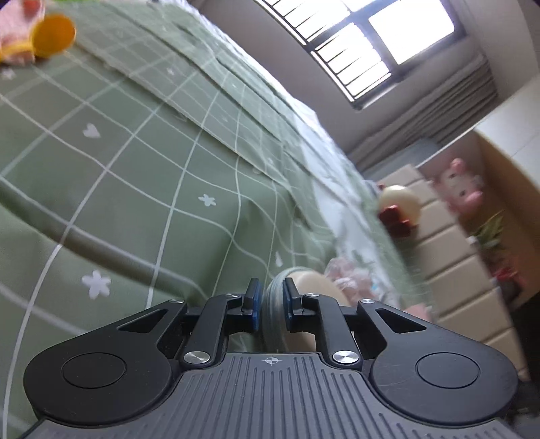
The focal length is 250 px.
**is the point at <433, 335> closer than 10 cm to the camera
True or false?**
True

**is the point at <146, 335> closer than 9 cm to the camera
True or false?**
True

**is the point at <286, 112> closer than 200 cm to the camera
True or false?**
True

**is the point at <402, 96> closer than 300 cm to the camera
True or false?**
True

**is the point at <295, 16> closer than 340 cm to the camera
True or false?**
True

